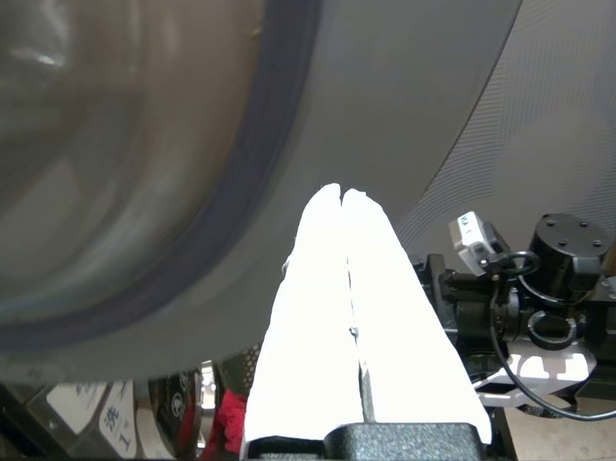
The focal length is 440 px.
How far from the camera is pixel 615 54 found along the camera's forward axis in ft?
2.96

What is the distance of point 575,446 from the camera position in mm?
1641

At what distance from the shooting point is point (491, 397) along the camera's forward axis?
1.569 ft

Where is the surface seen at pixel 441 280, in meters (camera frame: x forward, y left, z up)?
(0.473, -0.142, -0.053)

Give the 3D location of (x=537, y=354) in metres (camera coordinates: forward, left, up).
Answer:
(0.457, -0.236, -0.128)

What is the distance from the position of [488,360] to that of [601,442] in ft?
5.32

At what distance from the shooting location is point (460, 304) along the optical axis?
45.7 cm

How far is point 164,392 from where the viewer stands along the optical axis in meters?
1.06

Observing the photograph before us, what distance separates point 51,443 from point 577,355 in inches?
27.95

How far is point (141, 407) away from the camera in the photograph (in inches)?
36.40

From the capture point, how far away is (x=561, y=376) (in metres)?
0.45

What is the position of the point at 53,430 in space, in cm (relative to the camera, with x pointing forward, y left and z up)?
(65.1, 38.3, -30.1)

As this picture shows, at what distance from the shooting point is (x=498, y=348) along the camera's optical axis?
44.7 cm

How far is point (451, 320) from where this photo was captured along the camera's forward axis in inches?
17.64
